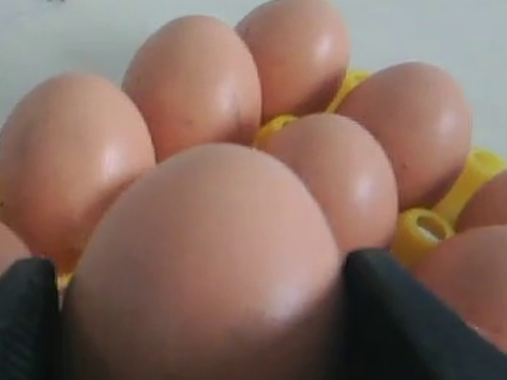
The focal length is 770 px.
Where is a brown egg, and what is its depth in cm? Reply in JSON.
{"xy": [205, 316], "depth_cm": 9.4}
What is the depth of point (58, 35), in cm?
32.1
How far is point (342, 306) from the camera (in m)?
0.11
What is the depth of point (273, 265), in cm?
9.8
